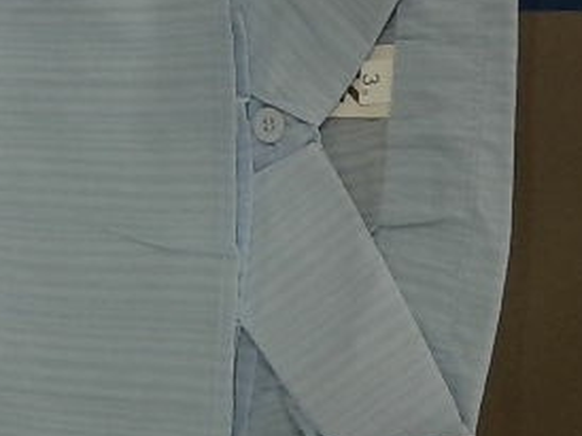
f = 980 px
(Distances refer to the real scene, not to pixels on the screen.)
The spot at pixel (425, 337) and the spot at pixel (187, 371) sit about 3 inches from each other.
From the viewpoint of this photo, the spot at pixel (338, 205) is 13 inches away.
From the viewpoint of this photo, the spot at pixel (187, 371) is 14 inches away.
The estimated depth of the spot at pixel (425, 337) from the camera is 13 inches.
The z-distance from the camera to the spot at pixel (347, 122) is 13 inches.
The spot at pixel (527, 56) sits 13 inches from the camera.
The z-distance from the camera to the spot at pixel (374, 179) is 13 inches.
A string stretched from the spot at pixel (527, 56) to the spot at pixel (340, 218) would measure 3 inches.
